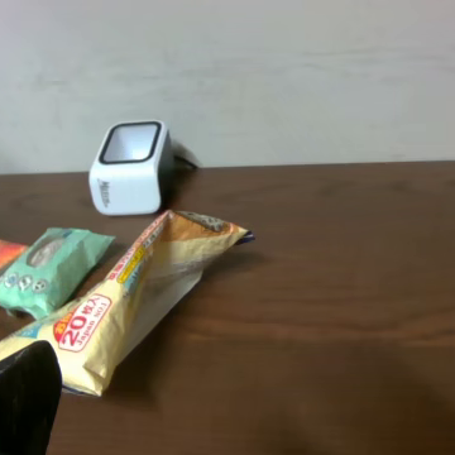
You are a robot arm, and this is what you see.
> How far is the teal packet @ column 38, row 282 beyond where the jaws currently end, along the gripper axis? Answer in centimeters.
23.4 centimeters
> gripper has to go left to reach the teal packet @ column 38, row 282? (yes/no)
yes
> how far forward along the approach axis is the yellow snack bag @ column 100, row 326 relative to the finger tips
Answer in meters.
0.128 meters
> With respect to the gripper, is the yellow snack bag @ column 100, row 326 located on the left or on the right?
left
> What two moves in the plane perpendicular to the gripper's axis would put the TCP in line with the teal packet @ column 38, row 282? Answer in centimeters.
left by 19.7 centimeters / down by 12.4 centimeters
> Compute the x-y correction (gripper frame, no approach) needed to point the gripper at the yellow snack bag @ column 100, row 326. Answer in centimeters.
left by 9.8 centimeters / down by 8.8 centimeters
